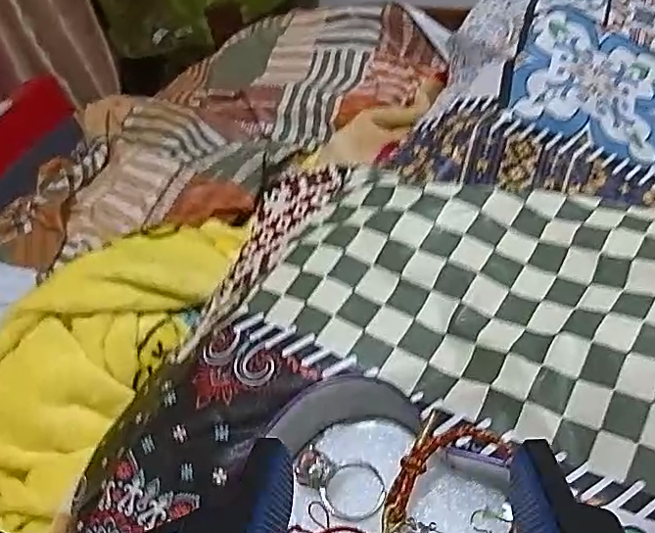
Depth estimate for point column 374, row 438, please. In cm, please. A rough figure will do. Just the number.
20
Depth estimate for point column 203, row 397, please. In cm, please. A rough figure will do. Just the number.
25
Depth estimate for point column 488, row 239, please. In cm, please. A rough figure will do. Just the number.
25
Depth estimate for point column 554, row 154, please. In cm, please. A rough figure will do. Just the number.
39
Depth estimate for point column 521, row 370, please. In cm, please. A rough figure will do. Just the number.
21
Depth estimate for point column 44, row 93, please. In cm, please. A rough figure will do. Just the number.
100
